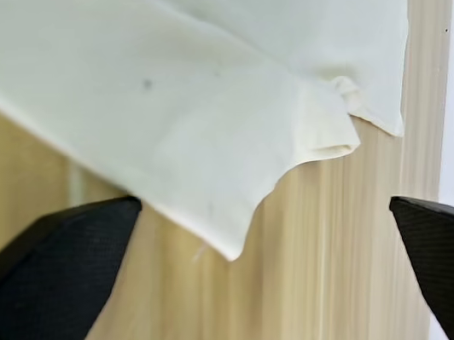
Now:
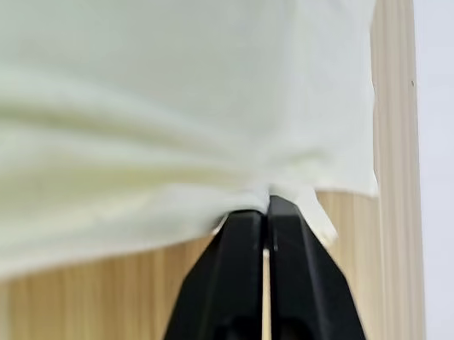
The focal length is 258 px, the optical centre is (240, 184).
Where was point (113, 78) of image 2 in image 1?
out of view
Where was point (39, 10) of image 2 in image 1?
out of view
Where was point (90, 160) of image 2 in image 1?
[148, 18]
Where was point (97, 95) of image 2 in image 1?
out of view
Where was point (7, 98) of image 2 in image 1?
out of view
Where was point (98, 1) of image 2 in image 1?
out of view
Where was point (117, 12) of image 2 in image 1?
out of view
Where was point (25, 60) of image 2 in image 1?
out of view
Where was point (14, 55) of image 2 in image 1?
out of view
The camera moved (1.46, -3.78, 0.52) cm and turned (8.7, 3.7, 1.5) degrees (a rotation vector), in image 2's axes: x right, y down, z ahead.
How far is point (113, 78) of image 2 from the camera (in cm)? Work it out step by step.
In image 1: out of view, so can't triangulate
Depth by eye ≈ 10.8 cm
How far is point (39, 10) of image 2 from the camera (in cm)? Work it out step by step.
In image 1: out of view, so can't triangulate
Depth by eye ≈ 9.3 cm
